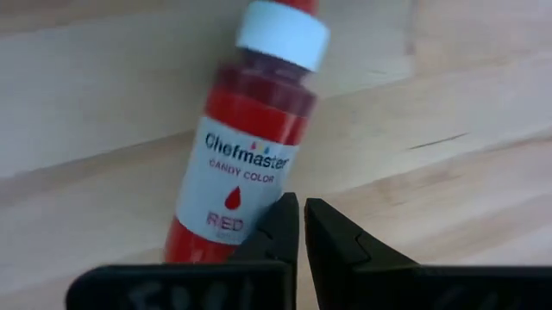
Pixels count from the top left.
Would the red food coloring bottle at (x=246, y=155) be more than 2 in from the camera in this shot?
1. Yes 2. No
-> 1.
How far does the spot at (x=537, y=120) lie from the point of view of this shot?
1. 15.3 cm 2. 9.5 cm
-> 1.
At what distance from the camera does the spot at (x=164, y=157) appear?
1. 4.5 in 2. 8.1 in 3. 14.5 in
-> 1.
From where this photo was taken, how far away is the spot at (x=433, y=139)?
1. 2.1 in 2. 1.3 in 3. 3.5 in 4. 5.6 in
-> 4.
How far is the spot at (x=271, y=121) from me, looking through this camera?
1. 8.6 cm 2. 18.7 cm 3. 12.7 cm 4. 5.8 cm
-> 1.
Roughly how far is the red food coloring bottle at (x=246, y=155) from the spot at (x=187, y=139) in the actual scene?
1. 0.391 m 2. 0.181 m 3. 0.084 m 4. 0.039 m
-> 4.
